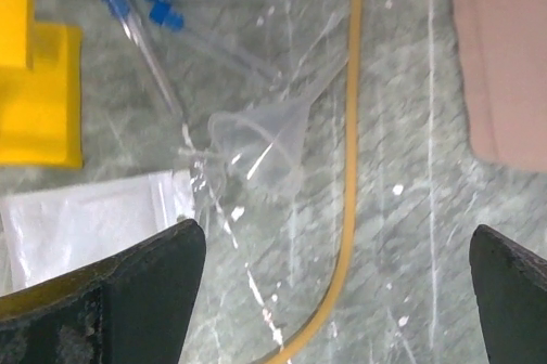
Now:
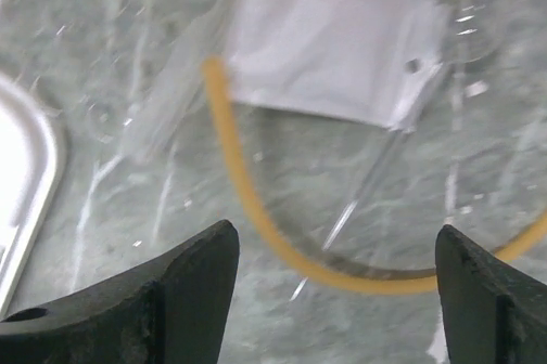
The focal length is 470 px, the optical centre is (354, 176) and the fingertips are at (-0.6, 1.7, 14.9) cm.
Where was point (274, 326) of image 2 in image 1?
out of view
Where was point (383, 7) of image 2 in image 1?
[135, 193]
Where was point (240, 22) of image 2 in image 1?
[18, 261]
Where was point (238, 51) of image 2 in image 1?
[27, 278]
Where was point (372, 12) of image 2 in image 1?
[128, 200]
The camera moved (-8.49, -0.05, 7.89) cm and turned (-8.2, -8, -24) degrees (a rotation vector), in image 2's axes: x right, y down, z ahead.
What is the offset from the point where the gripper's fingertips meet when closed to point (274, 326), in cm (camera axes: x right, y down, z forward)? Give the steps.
Match in image 1: out of view, so can't triangulate
Depth by eye ≈ 23.5 cm
Right of the camera = (x − centre x) × depth / focal length = (274 − 354) × 23.5 / 470 = -4.0 cm
Down from the camera = (y − centre y) × depth / focal length = (326 − 176) × 23.5 / 470 = 7.5 cm
Offset = (right, down, depth) − fingertips = (-4.0, 7.5, 23.5) − (-0.6, 1.7, 14.9) = (-3.4, 5.8, 8.6) cm
Would the fingertips close on that exact spot? no
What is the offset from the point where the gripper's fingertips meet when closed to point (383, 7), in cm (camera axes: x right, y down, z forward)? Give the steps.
Match in image 1: (135, 193)
Lens distortion: small
With the camera's turn undone = (135, 193) rotated by (8.2, 8, 24) degrees = (231, 54)
Parallax in x = 231 − 383 = -152 px
Pixels from centre = 231 − 354 = -123 px
Depth = (focal length × move right − pixels from centre × move ahead) / parallax = (470 × (-8.49) − (-123) × 7.89) / (-152) = (-3990.3 − (-970.47)) / (-152) = -3019.83 / (-152) = 19.9 cm
Right of the camera = (x − centre x) × depth / focal length = (383 − 354) × 19.9 / 470 = 1.2 cm
Down from the camera = (y − centre y) × depth / focal length = (7 − 176) × 19.9 / 470 = -7.2 cm
Offset = (right, down, depth) − fingertips = (1.2, -7.2, 19.9) − (-0.6, 1.7, 14.9) = (1.8, -8.9, 5.0) cm
Would the fingertips close on that exact spot? no
